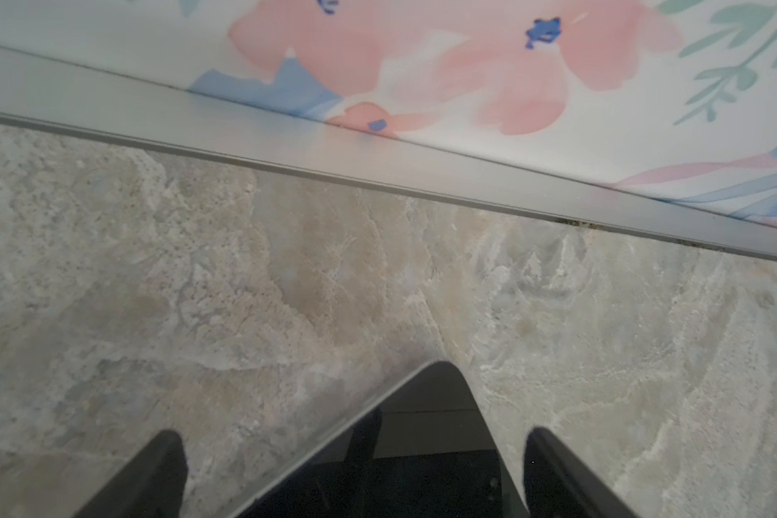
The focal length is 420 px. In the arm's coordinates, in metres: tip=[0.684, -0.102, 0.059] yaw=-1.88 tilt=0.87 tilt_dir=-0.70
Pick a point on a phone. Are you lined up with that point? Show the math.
Phone: pixel (413, 480)
Spot straight below the gripper: (300, 429)
Error right in the image ≈ 0.033 m
Error up in the image ≈ -0.015 m
Image right, in the arm's axes = (cos(yaw), sin(yaw)) = (cos(-1.88), sin(-1.88)) = (-0.304, -0.953)
Image up, in the arm's axes = (-sin(yaw), cos(yaw)) = (0.953, -0.304)
Move = error right · image right + error up · image up = 0.033 · (-0.304, -0.953) + (-0.015) · (0.953, -0.304) = (-0.024, -0.027) m
Target = tip + move = (0.684, -0.102) + (-0.024, -0.027) = (0.660, -0.129) m
Length of the move = √((-0.024)² + (-0.027)²) = 0.036 m
Lined up (within 0.02 m)? 0.036 ≥ 0.02, so no
